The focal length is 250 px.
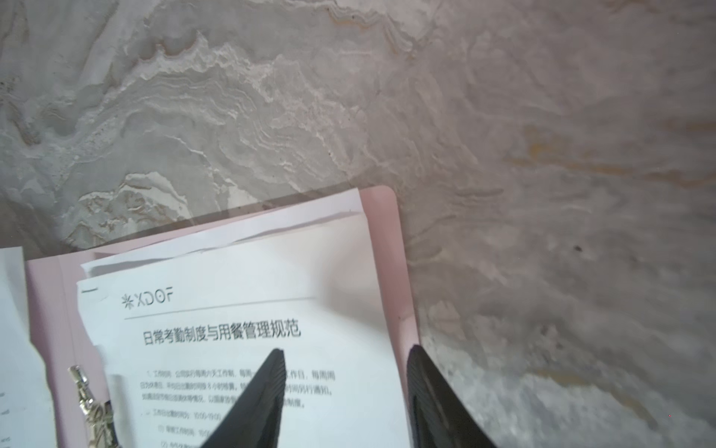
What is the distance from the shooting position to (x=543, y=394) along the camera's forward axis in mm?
96

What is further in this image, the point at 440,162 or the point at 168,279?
the point at 168,279

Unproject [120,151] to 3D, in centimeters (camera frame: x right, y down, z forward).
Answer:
(-15.1, -4.4, 17.2)

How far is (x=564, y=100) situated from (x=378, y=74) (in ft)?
0.23

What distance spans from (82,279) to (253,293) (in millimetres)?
153

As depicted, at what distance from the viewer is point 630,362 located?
0.285 ft

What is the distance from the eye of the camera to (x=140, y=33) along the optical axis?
160 millimetres

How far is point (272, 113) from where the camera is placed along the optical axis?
0.428 ft

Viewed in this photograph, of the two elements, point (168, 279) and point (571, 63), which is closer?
point (571, 63)

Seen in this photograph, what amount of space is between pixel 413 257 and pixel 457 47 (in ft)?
0.27

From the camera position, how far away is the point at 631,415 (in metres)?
0.09

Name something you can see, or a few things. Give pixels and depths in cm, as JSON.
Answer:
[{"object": "files", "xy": [232, 310], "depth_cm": 14.2}]

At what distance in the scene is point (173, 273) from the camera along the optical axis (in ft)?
0.51

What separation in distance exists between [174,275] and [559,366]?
0.643ft

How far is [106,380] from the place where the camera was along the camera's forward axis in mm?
182

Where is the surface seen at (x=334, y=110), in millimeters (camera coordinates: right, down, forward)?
(-3, -49, 119)

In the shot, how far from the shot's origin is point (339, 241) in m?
0.12

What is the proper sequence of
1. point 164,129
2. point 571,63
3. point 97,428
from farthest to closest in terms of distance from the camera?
1. point 97,428
2. point 164,129
3. point 571,63
